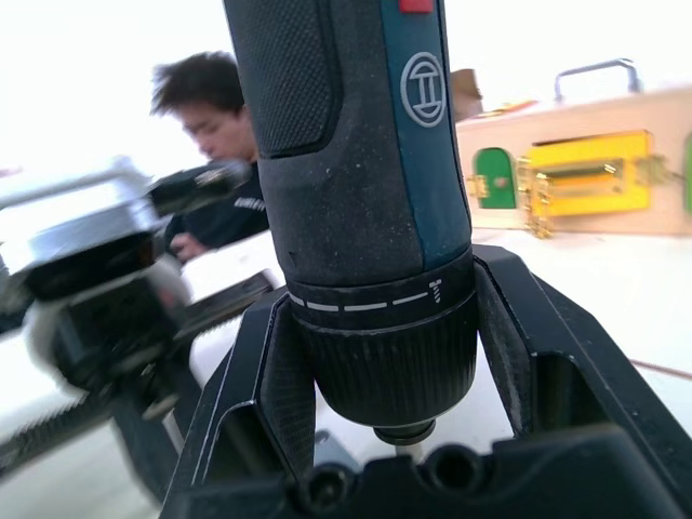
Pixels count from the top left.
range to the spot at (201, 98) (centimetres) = 87.7
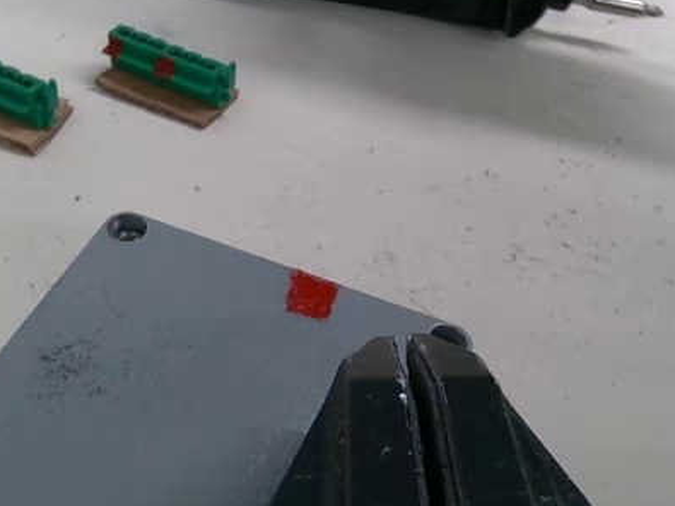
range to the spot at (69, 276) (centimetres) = 12.3
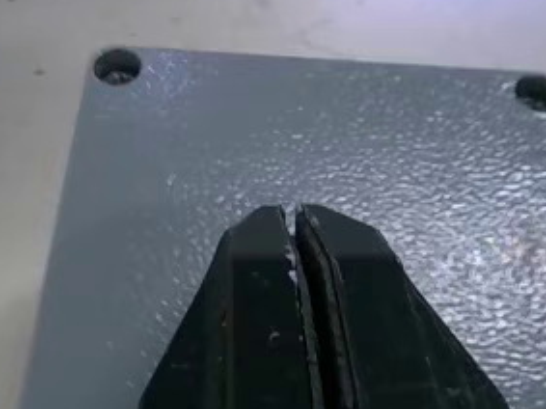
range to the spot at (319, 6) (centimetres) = 20.5
